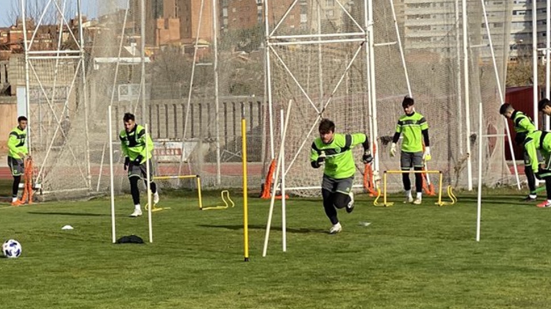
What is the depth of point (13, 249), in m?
15.410
